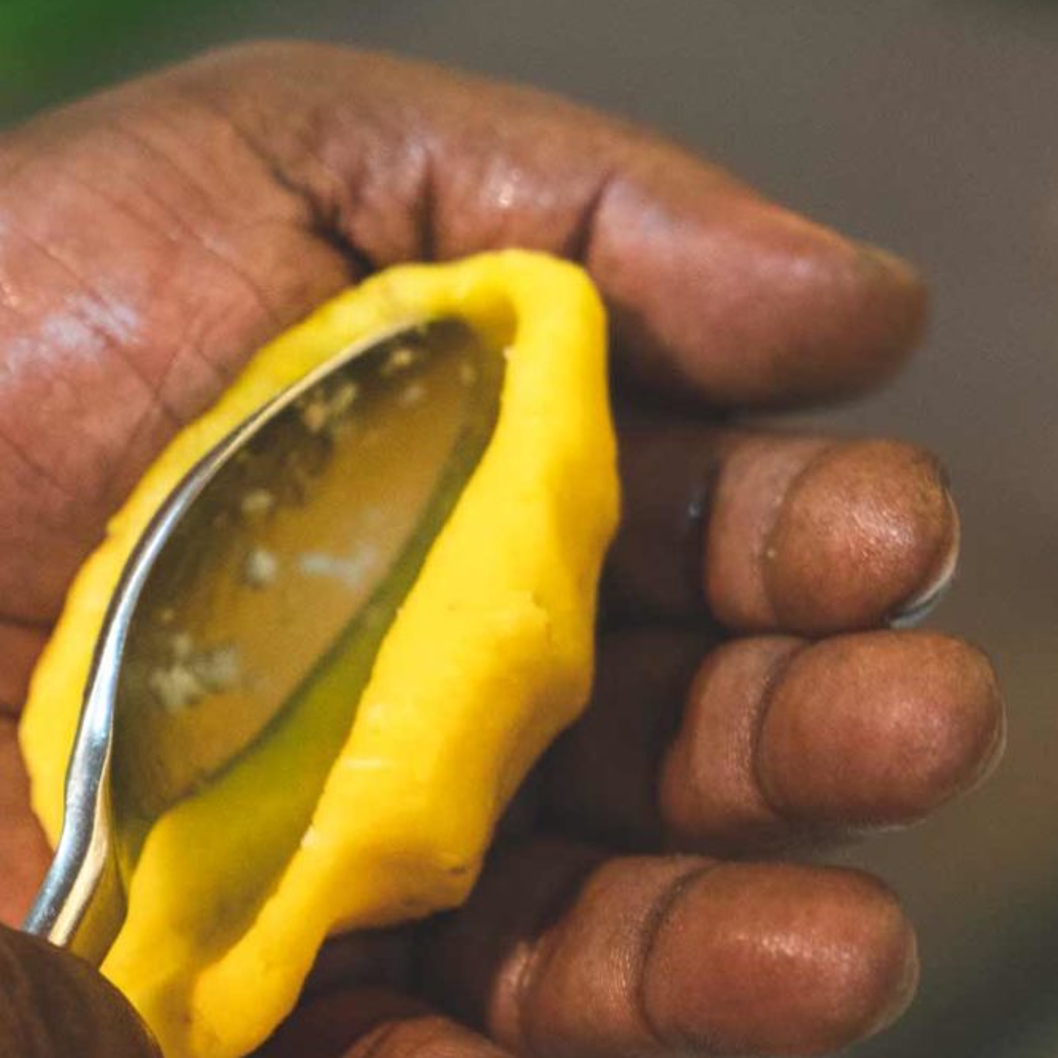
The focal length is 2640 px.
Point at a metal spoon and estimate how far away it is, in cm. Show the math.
Position in the image: (264, 597)
Opposite edges: (26, 923), (459, 319)
Size in the image = sqrt((459 - 26)^2 + (923 - 319)^2) = 743 px
Actual size ≈ 6.9 cm
Depth = focal length * actual size / size in the image = 2640 * 6.9 / 743 = 24.5 cm
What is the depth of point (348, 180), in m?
0.272
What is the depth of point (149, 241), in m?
0.265
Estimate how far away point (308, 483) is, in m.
0.247
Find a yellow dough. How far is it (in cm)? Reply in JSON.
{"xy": [417, 692], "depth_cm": 23.4}
